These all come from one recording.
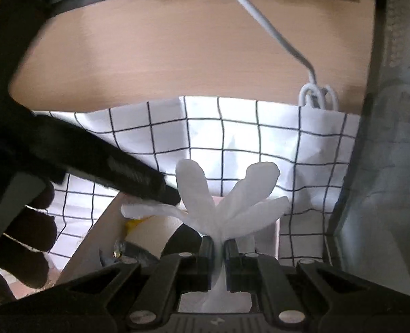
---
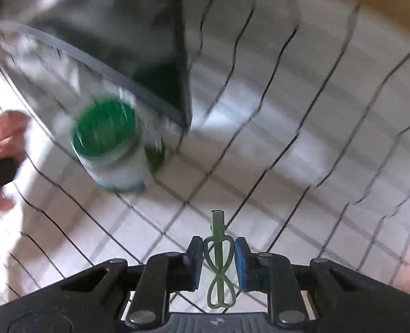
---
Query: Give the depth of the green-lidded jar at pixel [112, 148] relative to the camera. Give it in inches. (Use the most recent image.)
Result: I'd estimate 8.7 inches.
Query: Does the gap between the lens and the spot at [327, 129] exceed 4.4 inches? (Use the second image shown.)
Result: yep
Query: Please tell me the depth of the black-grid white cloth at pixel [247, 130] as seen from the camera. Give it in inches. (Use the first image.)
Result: Maybe 11.5 inches.
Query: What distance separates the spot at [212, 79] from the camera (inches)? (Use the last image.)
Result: Looks like 11.4 inches.
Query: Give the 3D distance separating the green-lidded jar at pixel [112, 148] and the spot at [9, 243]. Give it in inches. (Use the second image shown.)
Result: It comes to 9.8 inches.
